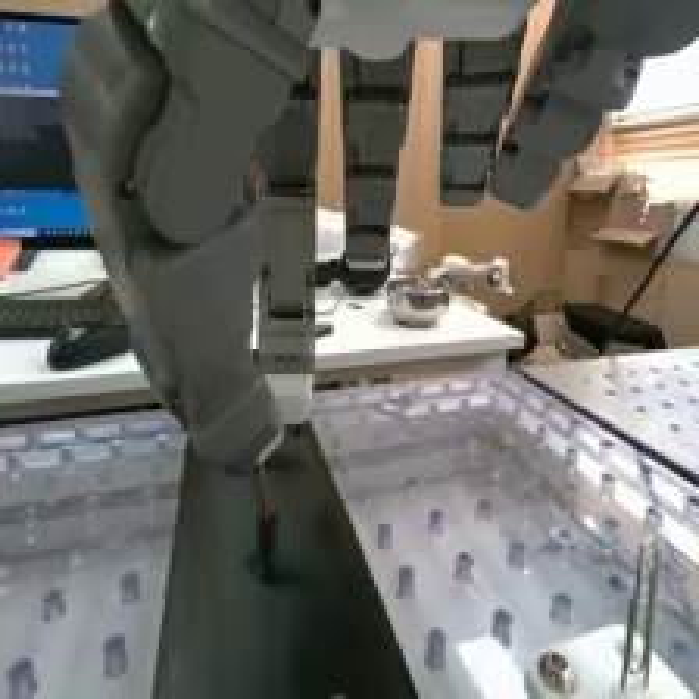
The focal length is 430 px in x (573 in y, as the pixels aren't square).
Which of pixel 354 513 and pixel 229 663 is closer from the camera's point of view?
pixel 229 663

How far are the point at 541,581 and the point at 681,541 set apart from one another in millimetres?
71

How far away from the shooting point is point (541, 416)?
285 mm

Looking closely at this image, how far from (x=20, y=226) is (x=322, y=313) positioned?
0.60 m

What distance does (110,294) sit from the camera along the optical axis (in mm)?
834

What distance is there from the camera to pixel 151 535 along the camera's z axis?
0.603 feet

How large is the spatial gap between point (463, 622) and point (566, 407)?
18.8 centimetres

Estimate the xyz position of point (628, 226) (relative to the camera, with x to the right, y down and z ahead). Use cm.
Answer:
(181.1, -60.5, 279.7)

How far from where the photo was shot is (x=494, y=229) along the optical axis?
2.90 meters

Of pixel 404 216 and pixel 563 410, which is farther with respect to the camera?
pixel 404 216

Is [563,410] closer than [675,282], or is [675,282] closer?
[563,410]

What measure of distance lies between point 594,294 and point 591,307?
23.94 inches

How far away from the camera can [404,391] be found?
1.038 feet

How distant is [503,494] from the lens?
0.691ft

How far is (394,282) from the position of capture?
0.78 m

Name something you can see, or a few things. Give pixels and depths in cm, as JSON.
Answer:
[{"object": "black plate", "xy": [235, 625], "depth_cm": 13.1}]

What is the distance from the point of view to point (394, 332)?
2.336ft

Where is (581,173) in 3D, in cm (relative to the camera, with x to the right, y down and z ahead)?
(163.9, -94.8, 305.6)
